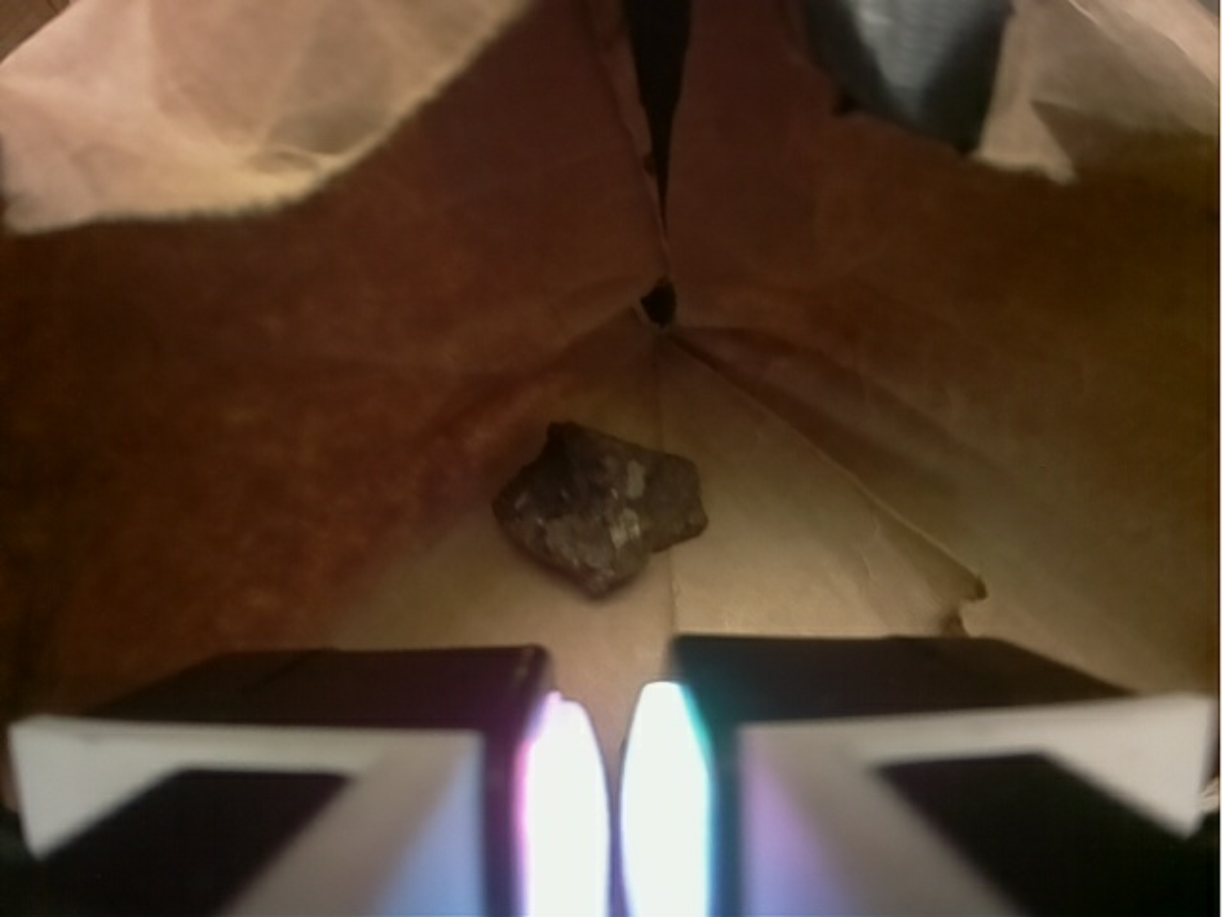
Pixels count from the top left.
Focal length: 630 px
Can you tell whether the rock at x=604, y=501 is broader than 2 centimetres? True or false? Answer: true
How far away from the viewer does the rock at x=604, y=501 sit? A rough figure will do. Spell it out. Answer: thirteen centimetres
